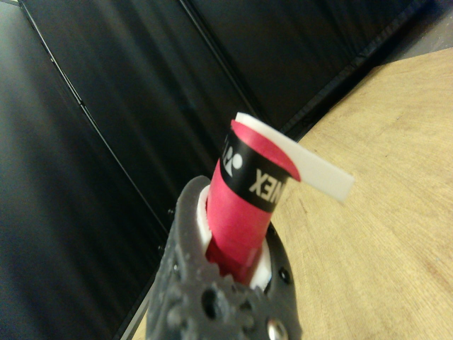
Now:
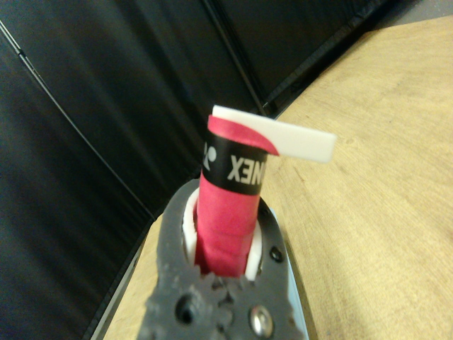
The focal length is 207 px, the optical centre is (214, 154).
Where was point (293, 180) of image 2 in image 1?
[298, 210]
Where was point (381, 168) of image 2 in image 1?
[374, 200]
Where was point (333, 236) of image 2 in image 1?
[325, 265]
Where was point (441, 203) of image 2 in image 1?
[422, 235]
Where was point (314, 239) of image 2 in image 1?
[310, 268]
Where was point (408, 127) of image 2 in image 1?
[401, 160]
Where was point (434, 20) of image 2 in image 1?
[437, 56]
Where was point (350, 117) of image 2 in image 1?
[352, 150]
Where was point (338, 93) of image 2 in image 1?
[344, 127]
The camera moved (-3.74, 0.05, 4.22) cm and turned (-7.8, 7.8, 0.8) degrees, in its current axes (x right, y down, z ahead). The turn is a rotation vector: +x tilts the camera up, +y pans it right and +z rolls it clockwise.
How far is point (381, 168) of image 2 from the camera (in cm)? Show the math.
Same point in image 1: (374, 200)
Lens distortion: small
With the camera's turn undone = (374, 200) rotated by (7.8, -7.8, -0.8) degrees = (331, 167)
Disparity in x = 331 - 381 = -50 px
Pixels from centre = 331 - 214 = 117 px
Depth = (focal length * move right - pixels from centre * move ahead) / disparity = (207 * (-3.74) - 117 * 4.22) / (-50) = (-774.18 - 493.74) / (-50) = -1267.92 / (-50) = 25.4 cm
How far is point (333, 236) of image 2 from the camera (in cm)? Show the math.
Same point in image 1: (325, 265)
Lens distortion: small
With the camera's turn undone = (325, 265) rotated by (7.8, -7.8, -0.8) degrees = (287, 225)
Disparity in x = 287 - 333 = -46 px
Pixels from centre = 287 - 214 = 73 px
Depth = (focal length * move right - pixels from centre * move ahead) / disparity = (207 * (-3.74) - 73 * 4.22) / (-46) = (-774.18 - 308.06) / (-46) = -1082.24 / (-46) = 23.5 cm
